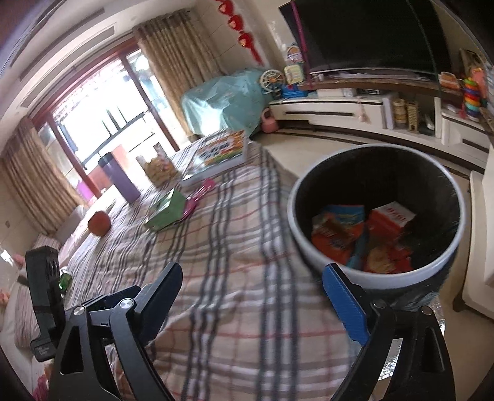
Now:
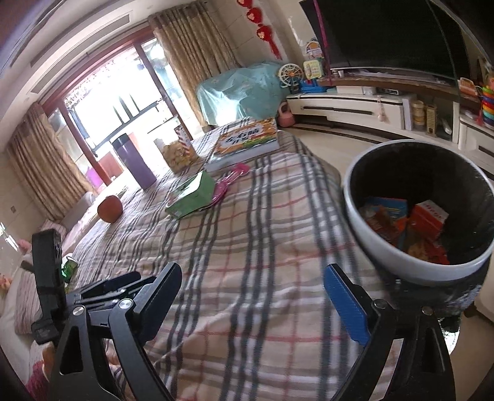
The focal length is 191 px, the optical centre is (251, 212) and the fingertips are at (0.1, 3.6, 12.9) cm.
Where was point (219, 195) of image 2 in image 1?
[189, 210]
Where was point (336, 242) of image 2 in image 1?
[276, 251]
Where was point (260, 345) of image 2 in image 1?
[212, 340]
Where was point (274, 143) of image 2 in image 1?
[240, 157]
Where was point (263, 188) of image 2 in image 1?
[225, 202]
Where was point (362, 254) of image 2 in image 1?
[300, 262]
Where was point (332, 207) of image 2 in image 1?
[277, 219]
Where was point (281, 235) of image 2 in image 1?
[234, 246]
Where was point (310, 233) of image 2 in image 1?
[256, 243]
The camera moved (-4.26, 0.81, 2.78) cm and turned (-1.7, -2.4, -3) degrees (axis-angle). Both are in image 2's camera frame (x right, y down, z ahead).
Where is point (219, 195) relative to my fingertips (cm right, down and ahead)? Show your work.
Match in image 1: (189, 210)
Lens distortion: too large to triangulate
Depth ≈ 28.7 cm
Right of the camera = (x - centre x) × depth / focal length = (219 - 251) × 28.7 / 191 = -4.8 cm
Down from the camera = (y - centre y) × depth / focal length = (195 - 212) × 28.7 / 191 = -2.6 cm
From the fingertips = (right, down, depth) - fingertips = (-4.8, -2.6, 28.7) - (0.1, 3.6, 12.9) = (-4.9, -6.2, 15.8) cm
Between the fingers? no
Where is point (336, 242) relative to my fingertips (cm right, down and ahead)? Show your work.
Match in image 1: (276, 251)
Lens distortion: too large to triangulate
Depth ≈ 15.0 cm
Right of the camera ≈ 7.2 cm
Down from the camera ≈ 2.6 cm
From the fingertips = (right, down, depth) - fingertips = (7.2, 2.6, 15.0) - (0.1, 3.6, 12.9) = (7.1, -1.0, 2.1) cm
Between the fingers? no
